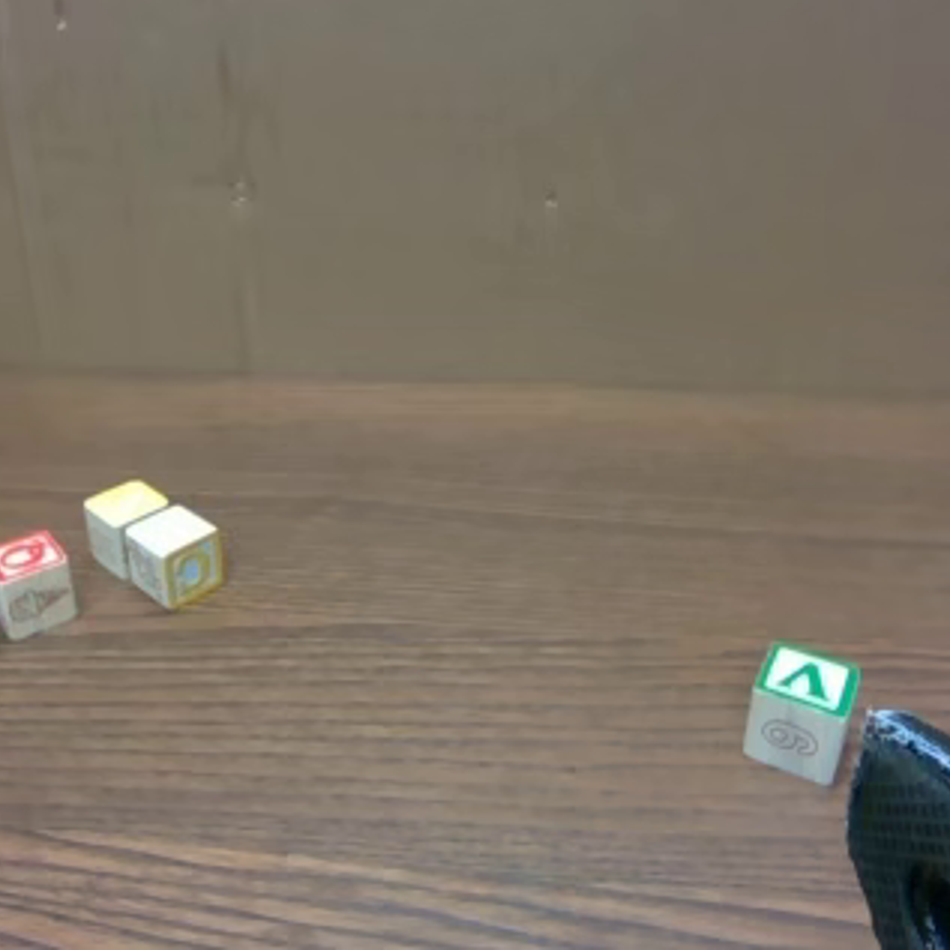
Tell me if the picture cube @ column 175, row 543 is wider than 83 mm. Return a boolean. -> False
Between the red-faced cube @ column 28, row 564 and the block @ column 807, row 684, which is nearer the lens? -> block
Estimate depth: the picture cube @ column 175, row 543. In millimeters, please. Just the number. -> 419
